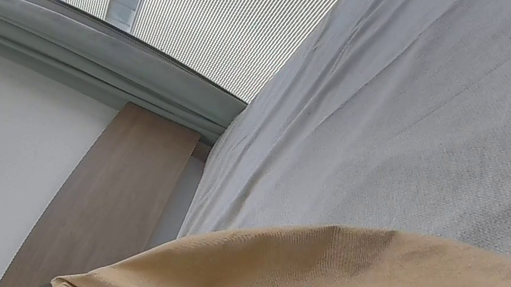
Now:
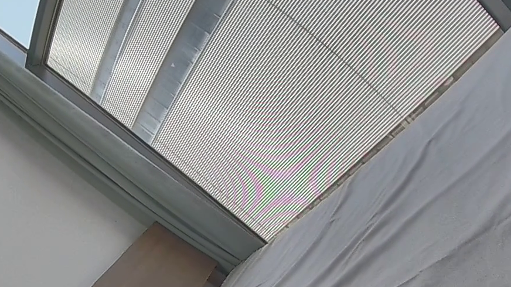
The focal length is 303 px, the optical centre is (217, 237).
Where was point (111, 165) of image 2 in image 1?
[69, 50]
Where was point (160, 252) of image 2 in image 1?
[138, 132]
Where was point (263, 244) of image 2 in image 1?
[247, 105]
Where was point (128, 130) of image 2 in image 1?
[82, 12]
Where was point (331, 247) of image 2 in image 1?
[316, 68]
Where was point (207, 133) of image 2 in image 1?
out of view
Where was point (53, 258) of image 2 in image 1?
[26, 158]
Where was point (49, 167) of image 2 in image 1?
[7, 71]
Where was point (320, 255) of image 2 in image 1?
[305, 81]
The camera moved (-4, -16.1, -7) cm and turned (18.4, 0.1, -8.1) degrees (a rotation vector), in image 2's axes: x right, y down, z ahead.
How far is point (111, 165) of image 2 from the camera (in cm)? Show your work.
In image 1: (69, 50)
Lens distortion: too large to triangulate
Estimated depth: about 141.2 cm
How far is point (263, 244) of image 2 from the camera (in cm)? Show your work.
In image 1: (247, 105)
Lens distortion: too large to triangulate
Estimated depth: about 144.2 cm
